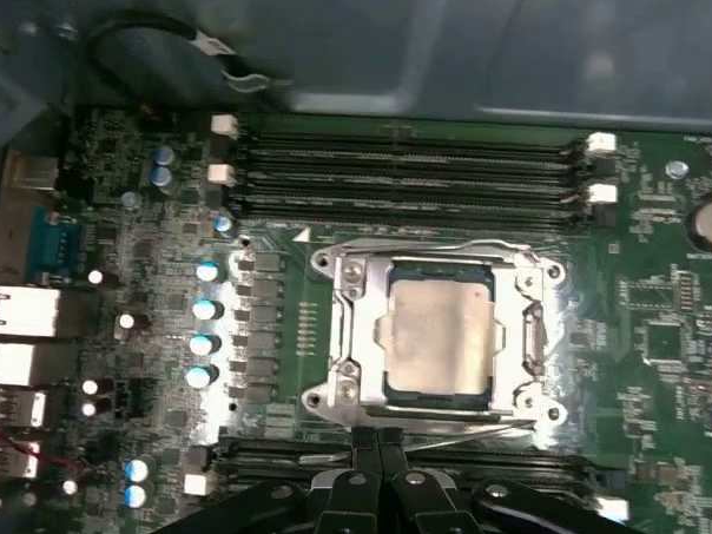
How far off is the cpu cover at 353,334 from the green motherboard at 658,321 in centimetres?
Approximately 12.4cm
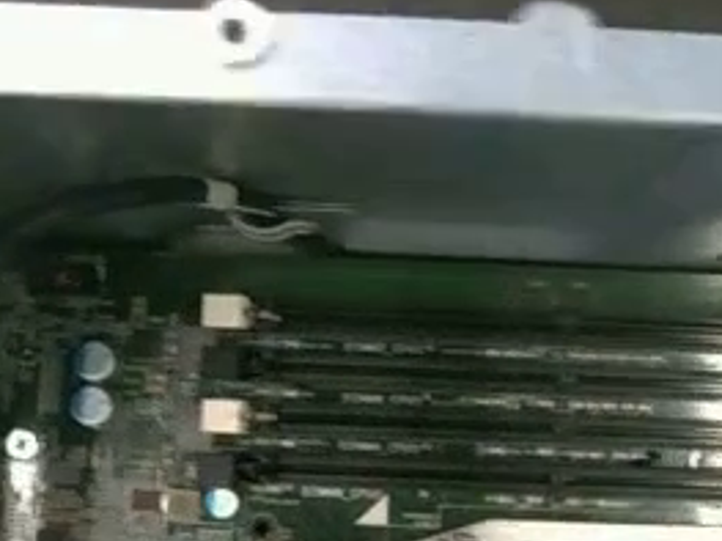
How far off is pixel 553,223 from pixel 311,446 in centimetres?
Approximately 6.8cm
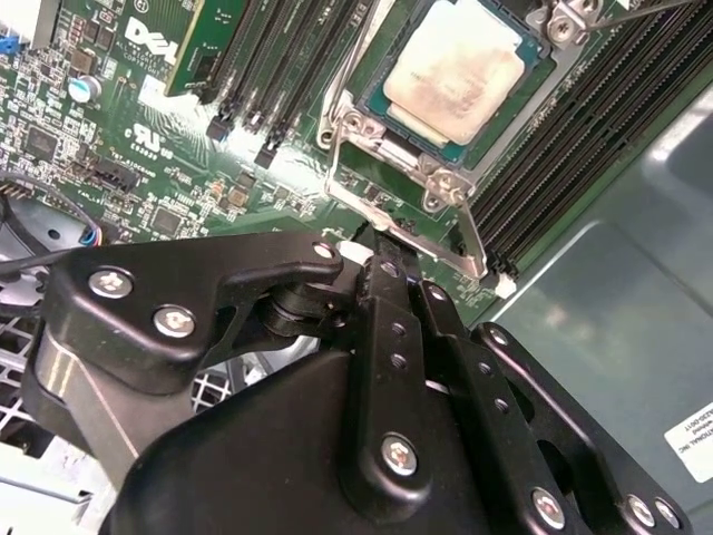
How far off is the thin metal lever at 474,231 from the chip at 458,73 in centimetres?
Approximately 6.5cm
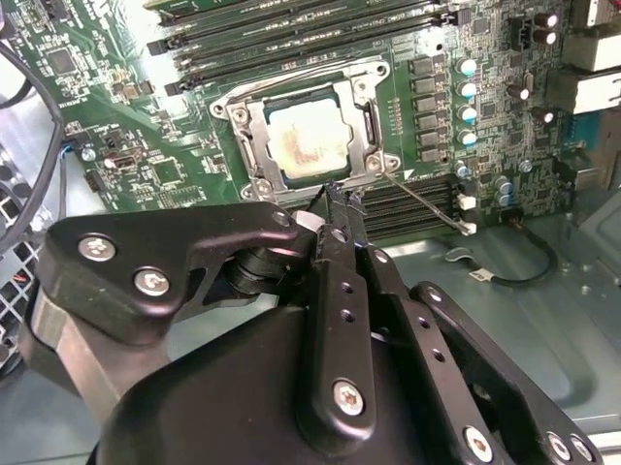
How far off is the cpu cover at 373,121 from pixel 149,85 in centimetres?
Approximately 12.7cm
